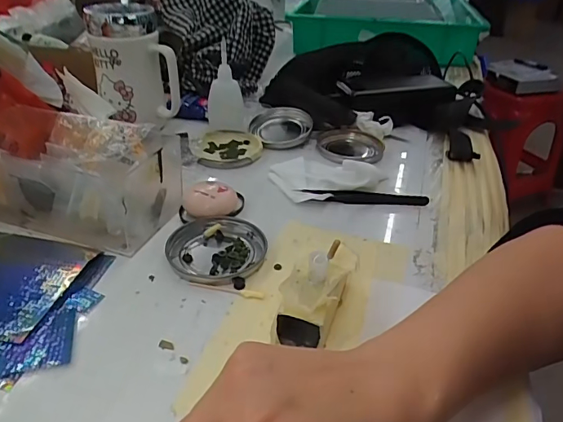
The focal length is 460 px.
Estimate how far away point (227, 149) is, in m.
0.523
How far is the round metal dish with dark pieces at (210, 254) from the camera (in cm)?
37.2
